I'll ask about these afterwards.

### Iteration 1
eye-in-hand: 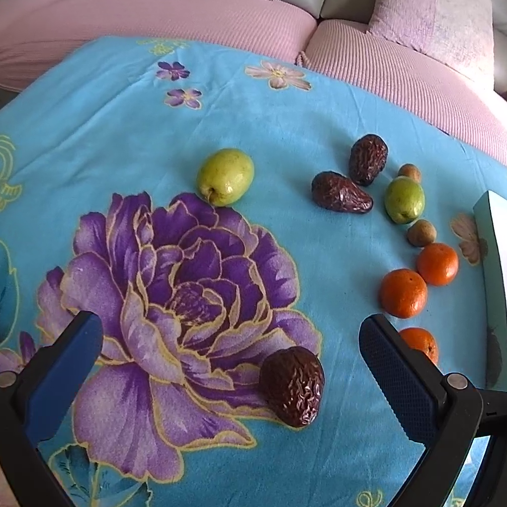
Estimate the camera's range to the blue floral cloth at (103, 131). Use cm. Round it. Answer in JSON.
{"result_cm": 26}

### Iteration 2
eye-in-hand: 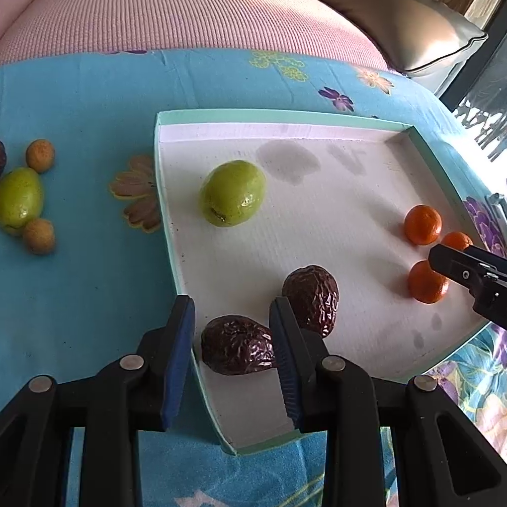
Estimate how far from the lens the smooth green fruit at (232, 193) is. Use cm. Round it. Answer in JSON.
{"result_cm": 19}

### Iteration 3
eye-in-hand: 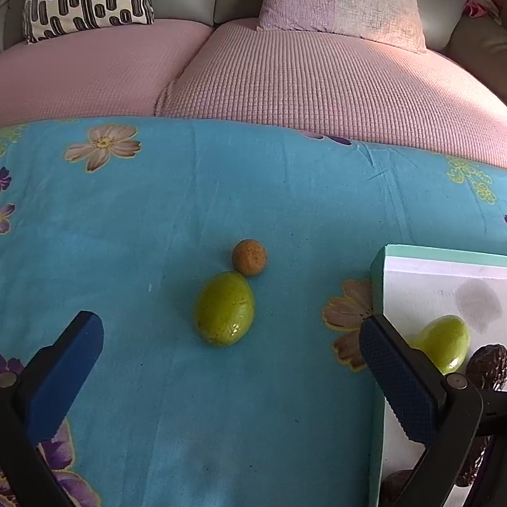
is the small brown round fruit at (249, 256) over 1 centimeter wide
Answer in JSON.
{"result": true}
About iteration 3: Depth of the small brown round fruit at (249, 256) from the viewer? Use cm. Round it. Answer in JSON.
{"result_cm": 22}
